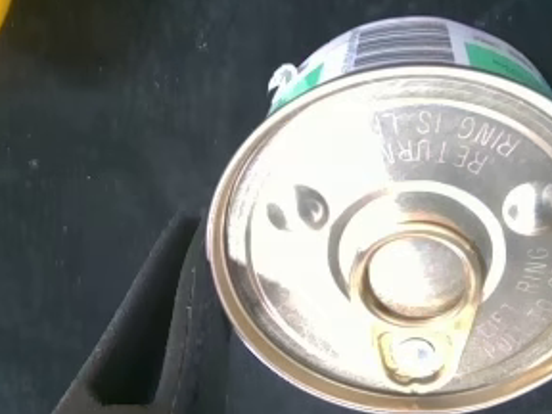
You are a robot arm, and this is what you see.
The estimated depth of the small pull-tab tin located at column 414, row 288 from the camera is 4 in.
